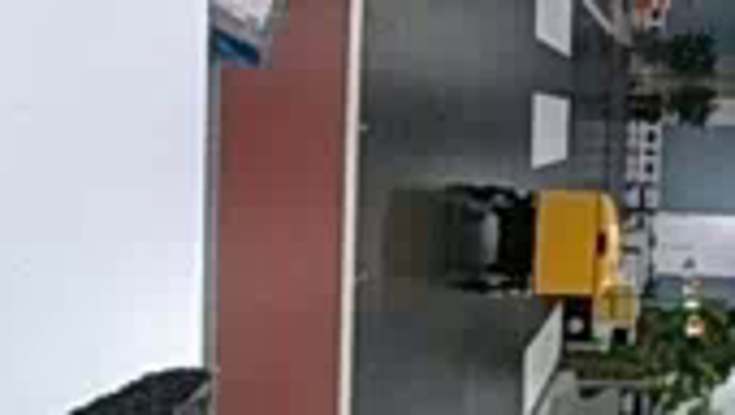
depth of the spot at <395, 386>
384 cm.

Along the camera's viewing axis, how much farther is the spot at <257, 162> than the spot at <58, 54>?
205 cm.

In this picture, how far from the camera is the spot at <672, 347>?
884 cm.

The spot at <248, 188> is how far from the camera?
253 cm.

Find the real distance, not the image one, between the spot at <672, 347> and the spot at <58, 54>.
902 cm.

